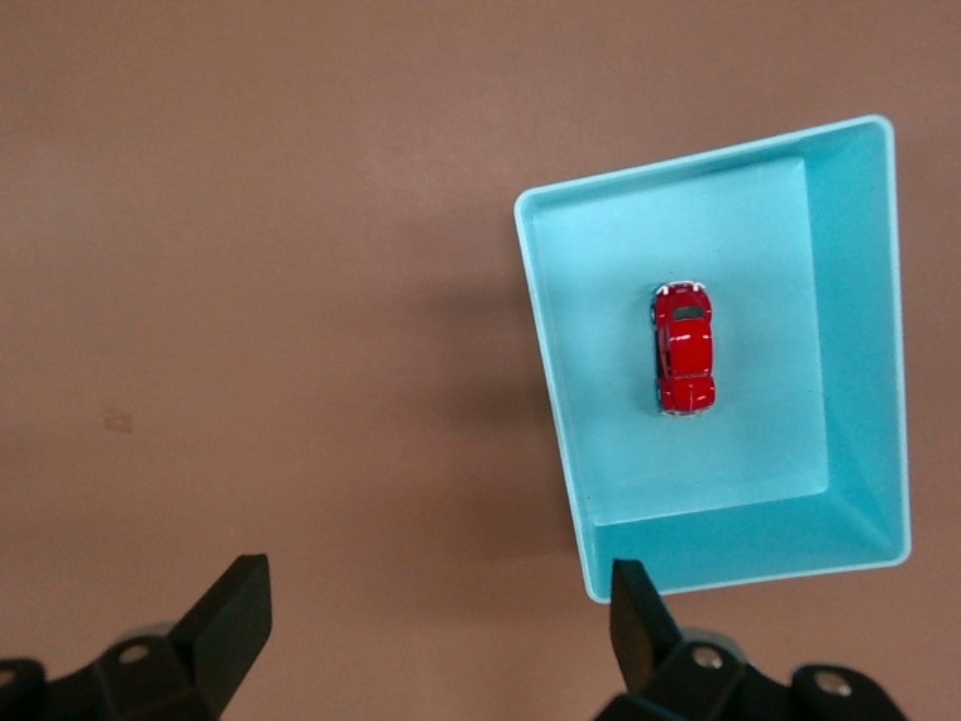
### Would the red beetle toy be cut away before the middle if you cropped the photo bit by bit from its right side?
Yes.

### Which side of the blue box located at (721, 458) do I nudge, right or left, so it ends up farther from the middle of the image?
Left.

### If this image were displayed normally, would the blue box located at (721, 458) show up on the right or left half?
Right.

